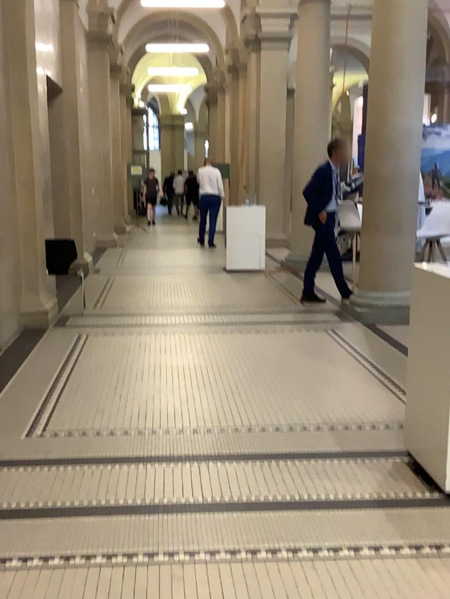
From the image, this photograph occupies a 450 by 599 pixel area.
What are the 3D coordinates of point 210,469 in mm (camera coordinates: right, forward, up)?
(-75, 3837, -868)

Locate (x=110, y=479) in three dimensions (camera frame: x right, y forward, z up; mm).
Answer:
(-562, 3672, -888)

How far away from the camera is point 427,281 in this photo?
3745mm

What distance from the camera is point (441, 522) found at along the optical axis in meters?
3.24

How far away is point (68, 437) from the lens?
14.0 ft

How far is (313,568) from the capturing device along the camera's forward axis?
2.86 metres

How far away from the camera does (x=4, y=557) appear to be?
2893 millimetres

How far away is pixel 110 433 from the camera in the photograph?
4.31 metres

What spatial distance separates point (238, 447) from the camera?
13.5 feet

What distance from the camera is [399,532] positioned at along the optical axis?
3.14 meters

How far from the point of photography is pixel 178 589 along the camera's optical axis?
2.69m
